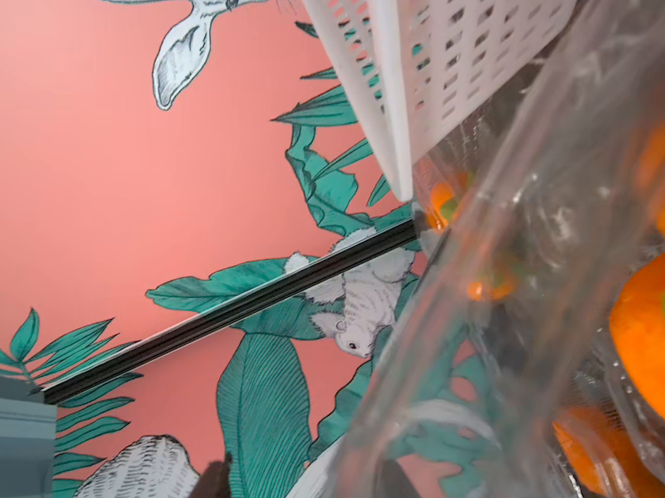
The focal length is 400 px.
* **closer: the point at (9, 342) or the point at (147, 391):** the point at (9, 342)
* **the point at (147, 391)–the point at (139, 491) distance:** 17 cm
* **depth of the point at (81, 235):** 55 cm
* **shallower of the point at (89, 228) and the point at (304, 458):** the point at (89, 228)
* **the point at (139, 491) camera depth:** 75 cm
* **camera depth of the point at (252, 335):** 82 cm
